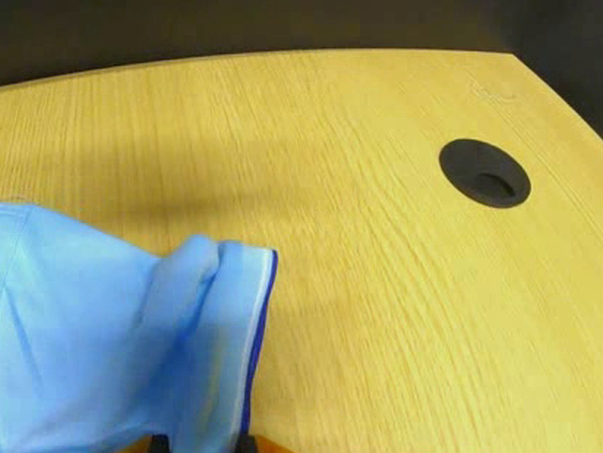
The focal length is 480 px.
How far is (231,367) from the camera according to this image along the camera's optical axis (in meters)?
0.158

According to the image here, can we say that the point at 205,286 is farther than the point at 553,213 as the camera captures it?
No

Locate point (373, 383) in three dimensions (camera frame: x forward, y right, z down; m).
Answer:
(0.178, 0.032, 0.070)

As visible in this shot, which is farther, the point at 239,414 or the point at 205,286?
the point at 205,286

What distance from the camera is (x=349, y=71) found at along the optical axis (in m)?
0.308

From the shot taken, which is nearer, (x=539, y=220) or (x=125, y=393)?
(x=125, y=393)

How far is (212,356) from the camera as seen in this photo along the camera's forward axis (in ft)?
0.528

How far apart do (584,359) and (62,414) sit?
23.9 centimetres

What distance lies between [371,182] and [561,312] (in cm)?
12.7

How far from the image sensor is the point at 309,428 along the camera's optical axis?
0.164m

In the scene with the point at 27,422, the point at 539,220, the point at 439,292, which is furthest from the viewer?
the point at 539,220

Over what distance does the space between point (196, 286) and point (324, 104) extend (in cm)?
16.0

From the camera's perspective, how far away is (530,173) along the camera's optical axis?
0.877 ft

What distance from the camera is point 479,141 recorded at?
0.277 meters

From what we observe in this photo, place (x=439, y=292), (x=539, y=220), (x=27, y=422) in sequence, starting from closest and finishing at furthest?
(x=27, y=422)
(x=439, y=292)
(x=539, y=220)

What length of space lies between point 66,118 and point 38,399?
0.184 meters

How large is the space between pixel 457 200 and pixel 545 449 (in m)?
0.149

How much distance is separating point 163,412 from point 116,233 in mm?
96

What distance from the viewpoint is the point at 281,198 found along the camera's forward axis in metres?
0.229

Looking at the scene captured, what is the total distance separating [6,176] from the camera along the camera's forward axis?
0.212 metres

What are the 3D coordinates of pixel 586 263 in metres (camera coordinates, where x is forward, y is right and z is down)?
(0.233, 0.165, 0.022)

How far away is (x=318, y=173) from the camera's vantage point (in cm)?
24.2

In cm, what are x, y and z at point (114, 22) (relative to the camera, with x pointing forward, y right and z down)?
(23.8, -10.4, -13.9)
